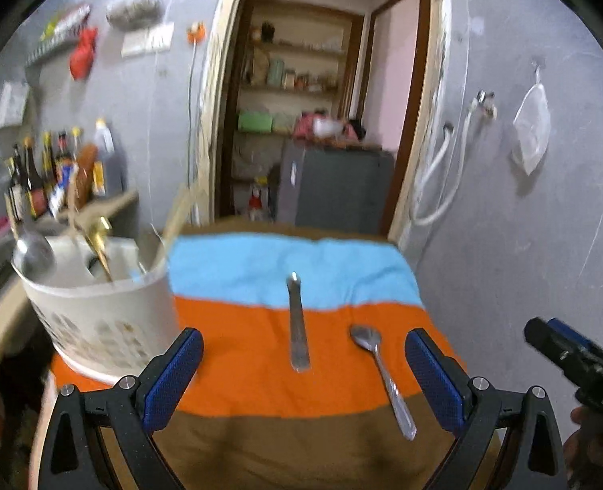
**Question:** As seen in the photo, which lies farther from the camera: the surface at (355,55) or the surface at (323,176)?
(1) the surface at (323,176)
(2) the surface at (355,55)
**Answer:** 2

**Question:** Looking at this photo, is the surface at (384,390) farther from the camera than the surface at (207,236)?
(1) No
(2) Yes
**Answer:** 1

**Question:** i need the depth for the surface at (442,72)
(1) 29.5 centimetres
(2) 258.3 centimetres
(3) 125.3 centimetres
(4) 60.8 centimetres
**Answer:** 4

**Question:** How far back from the lens is the surface at (161,80)?
(1) 26.4 centimetres
(2) 51.5 centimetres
(3) 196.2 centimetres
(4) 100.5 centimetres
**Answer:** 2

**Question:** What's the range from the camera to the surface at (371,405)?
(1) 45.2 centimetres
(2) 29.9 centimetres
(3) 19.8 centimetres
(4) 13.1 centimetres
**Answer:** 3

